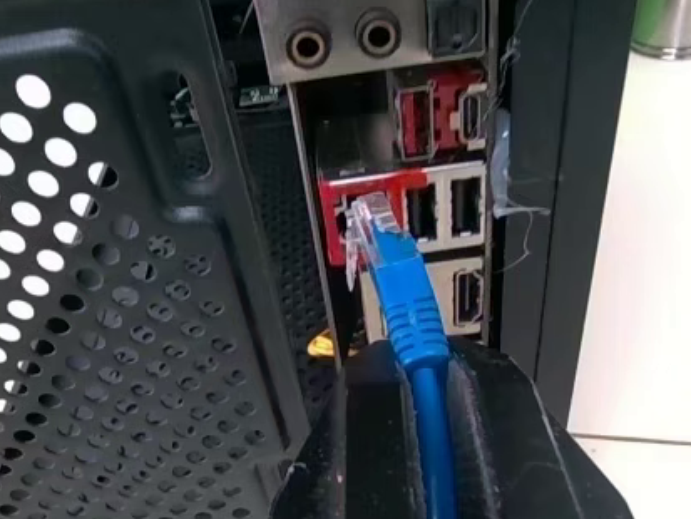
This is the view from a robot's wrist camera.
> distance from camera to the spot at <546, 452>? Answer in a sentence.
The spot at <546, 452> appears at a camera distance of 6.6 centimeters.
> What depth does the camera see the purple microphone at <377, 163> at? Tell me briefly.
I don't see a purple microphone.
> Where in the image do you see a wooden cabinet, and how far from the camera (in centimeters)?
This photo doesn't show any wooden cabinet.
